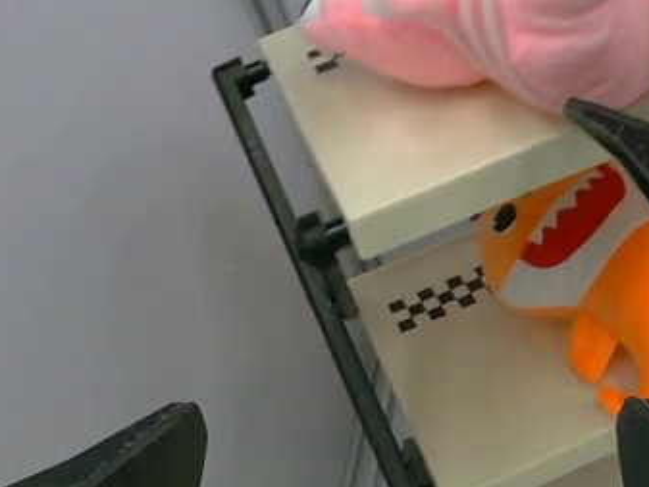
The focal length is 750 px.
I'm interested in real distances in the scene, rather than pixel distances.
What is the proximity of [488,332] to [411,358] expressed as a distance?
0.058m

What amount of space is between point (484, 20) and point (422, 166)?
6.4 cm

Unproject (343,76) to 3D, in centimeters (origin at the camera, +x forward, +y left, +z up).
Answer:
(42.6, -1.2, 9.1)

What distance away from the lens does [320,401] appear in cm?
77.2

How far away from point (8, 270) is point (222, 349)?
0.726 feet

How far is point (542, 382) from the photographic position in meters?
0.464

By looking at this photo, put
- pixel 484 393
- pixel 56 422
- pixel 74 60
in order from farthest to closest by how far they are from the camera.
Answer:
1. pixel 74 60
2. pixel 484 393
3. pixel 56 422

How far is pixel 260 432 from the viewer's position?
65.4 centimetres

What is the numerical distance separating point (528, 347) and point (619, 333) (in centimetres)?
7.0

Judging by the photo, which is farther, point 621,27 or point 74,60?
point 74,60

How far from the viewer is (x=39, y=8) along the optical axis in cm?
49.0

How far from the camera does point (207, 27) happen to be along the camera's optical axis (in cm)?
67.8

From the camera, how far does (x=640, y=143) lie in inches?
9.26

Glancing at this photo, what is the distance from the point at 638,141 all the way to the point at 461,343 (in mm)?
302

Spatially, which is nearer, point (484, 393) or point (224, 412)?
point (484, 393)

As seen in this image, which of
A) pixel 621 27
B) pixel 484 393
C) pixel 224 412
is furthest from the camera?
pixel 224 412

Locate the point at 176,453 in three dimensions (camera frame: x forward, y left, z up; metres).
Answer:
(0.132, 0.026, -0.037)

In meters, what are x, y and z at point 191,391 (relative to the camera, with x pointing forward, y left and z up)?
(0.570, 0.099, -0.112)

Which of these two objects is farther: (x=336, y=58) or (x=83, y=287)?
(x=83, y=287)

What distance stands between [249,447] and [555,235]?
32.4 cm

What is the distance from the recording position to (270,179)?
1.564 feet

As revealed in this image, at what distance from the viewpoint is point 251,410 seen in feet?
2.119

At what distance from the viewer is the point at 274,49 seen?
48.9 centimetres
